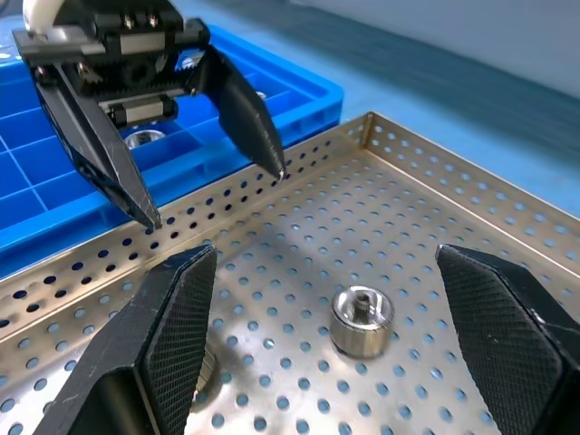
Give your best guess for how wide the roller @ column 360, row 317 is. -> Approx. 3.3 cm.
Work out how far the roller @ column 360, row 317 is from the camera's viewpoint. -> Approx. 19.6 cm.
